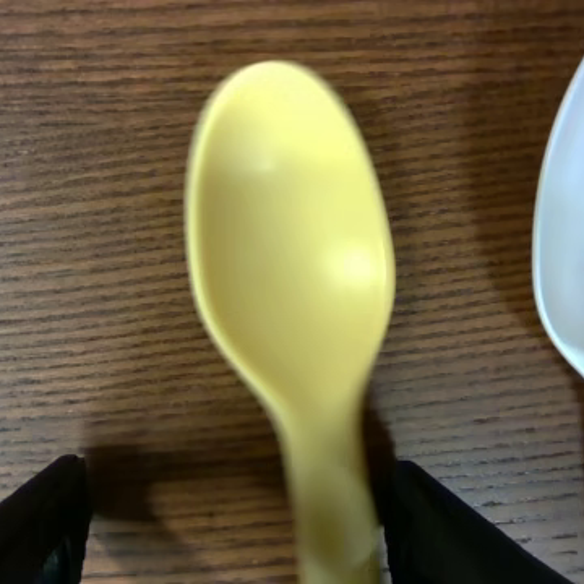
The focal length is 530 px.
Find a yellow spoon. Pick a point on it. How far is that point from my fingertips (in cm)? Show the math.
Where the fingertips would meet: at (234, 483), depth ≈ 9.5 cm
Yellow spoon: at (289, 236), depth ≈ 8.9 cm
Forward = object depth - fingertip depth = 8.9 - 9.5 = -0.6 cm
Right of the fingertips ≈ 0.9 cm
Down from the fingertips ≈ -4.4 cm
Total distance = √(forward² + right² + down²) = √((-0.6)² + 0.9² + (-4.4)²) = 4.5 cm
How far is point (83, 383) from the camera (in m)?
0.097
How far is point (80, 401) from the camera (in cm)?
9.7
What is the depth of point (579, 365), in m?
0.087
